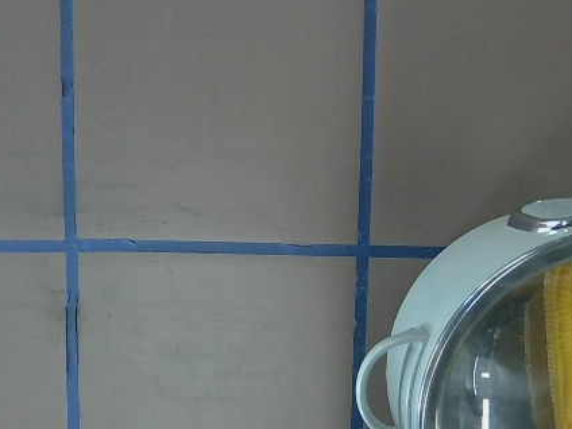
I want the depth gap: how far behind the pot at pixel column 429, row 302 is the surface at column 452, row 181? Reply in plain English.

Around 8.9 cm, I think.

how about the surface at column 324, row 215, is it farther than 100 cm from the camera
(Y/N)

N

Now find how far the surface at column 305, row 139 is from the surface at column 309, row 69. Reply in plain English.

roughly 5.5 cm

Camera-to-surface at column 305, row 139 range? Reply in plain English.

About 49.9 cm.

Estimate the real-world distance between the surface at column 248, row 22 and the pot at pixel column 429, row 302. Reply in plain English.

Estimated: 25.7 cm.

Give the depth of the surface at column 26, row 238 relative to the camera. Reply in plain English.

51.2 cm from the camera.

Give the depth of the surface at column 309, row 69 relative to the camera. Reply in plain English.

The depth is 49.5 cm.

